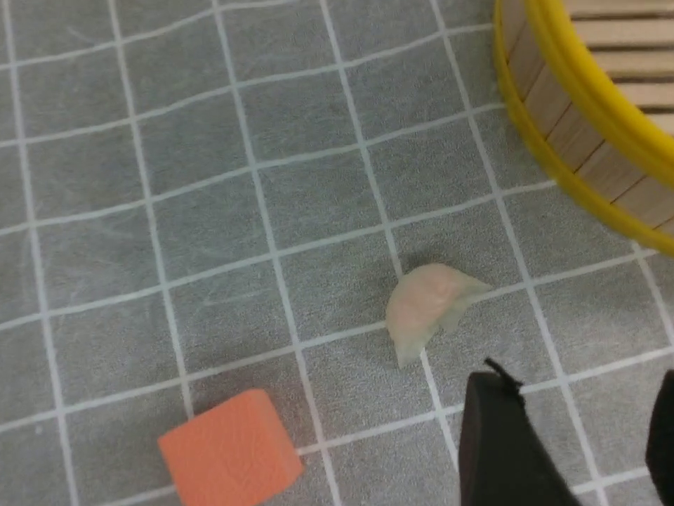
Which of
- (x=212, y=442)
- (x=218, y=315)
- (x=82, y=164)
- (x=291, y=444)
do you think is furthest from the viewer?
(x=82, y=164)

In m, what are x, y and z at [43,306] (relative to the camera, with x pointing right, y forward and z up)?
(-0.121, 0.262, -0.022)

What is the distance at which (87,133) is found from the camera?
28.5 centimetres

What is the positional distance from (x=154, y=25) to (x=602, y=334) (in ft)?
0.78

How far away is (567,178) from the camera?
258 millimetres

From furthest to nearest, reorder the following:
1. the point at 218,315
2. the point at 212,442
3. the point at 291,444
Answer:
the point at 218,315 > the point at 291,444 > the point at 212,442

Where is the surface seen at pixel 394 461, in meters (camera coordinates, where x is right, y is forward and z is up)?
(0.022, 0.243, -0.080)

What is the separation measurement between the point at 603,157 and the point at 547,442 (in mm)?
108

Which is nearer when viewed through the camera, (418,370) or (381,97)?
(418,370)

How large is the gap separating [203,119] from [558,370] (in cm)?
18.3

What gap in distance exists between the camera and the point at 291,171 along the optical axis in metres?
0.27

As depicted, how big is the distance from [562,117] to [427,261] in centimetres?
7.5

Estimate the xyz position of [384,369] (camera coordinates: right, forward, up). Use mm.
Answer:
(19, 251, -46)

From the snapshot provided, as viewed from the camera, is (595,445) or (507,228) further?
(507,228)

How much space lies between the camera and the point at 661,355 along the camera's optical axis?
0.25 metres

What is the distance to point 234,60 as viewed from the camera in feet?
0.95

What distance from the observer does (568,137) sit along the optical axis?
0.792 feet

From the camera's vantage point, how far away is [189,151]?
0.917ft

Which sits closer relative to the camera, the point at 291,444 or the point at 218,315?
the point at 291,444

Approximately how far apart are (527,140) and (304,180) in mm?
96

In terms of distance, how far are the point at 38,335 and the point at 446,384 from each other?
0.546ft

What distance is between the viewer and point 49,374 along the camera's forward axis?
25.5cm

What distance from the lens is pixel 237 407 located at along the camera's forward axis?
21.6 cm
